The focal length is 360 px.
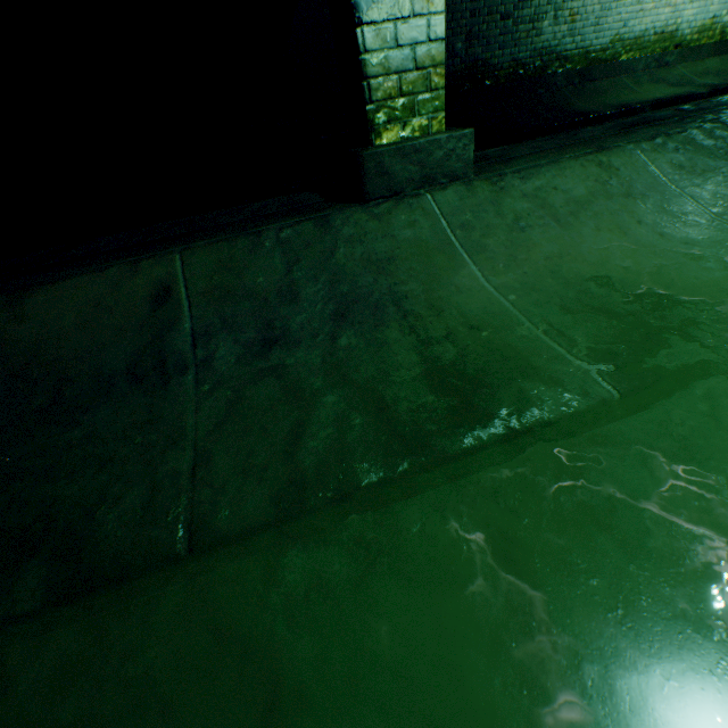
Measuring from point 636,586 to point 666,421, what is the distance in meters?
0.56

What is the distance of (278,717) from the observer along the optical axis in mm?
708

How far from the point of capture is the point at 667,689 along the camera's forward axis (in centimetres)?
66

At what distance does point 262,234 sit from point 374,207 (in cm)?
57

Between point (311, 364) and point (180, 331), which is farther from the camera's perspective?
point (180, 331)

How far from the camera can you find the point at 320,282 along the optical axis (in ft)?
5.30

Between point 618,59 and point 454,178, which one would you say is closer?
point 454,178

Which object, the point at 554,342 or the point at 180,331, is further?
the point at 180,331

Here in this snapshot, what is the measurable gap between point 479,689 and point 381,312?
1182 mm

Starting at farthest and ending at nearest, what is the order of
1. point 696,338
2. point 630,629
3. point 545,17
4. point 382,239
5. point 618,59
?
point 618,59
point 545,17
point 382,239
point 696,338
point 630,629

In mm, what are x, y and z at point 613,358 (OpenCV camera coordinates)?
(813, -17, 1185)

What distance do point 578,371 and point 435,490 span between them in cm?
60

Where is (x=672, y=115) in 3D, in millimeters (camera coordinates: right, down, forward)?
(2232, -1796, 2631)

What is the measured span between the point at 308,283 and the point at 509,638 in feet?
4.51

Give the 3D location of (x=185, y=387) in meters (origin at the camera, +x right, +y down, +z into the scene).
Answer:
(-0.65, 0.08, 1.32)

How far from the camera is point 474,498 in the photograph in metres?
1.01

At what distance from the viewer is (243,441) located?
1.12 meters

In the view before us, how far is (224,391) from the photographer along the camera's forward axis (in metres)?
1.29

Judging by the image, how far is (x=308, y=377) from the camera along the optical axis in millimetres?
1299

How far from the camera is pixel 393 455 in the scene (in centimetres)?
101

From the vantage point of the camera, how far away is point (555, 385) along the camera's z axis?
113cm

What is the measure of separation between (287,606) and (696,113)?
3837mm

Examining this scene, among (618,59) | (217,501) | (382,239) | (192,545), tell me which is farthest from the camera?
(618,59)
